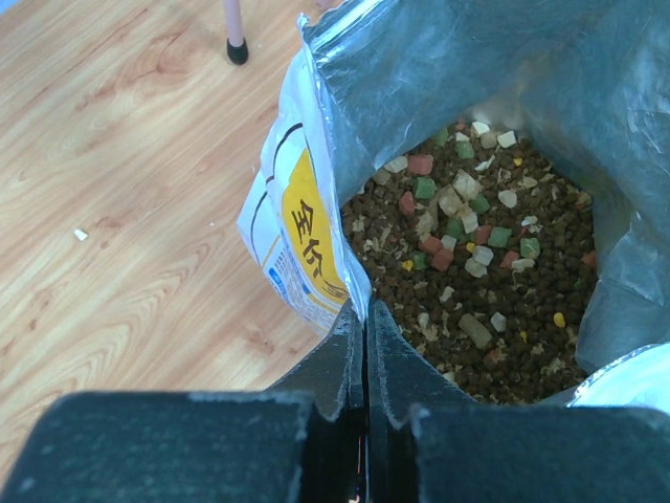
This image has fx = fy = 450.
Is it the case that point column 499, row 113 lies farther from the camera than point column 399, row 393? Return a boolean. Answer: true
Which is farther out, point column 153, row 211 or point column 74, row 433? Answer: point column 153, row 211
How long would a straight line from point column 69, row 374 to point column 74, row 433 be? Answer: around 18.2 inches
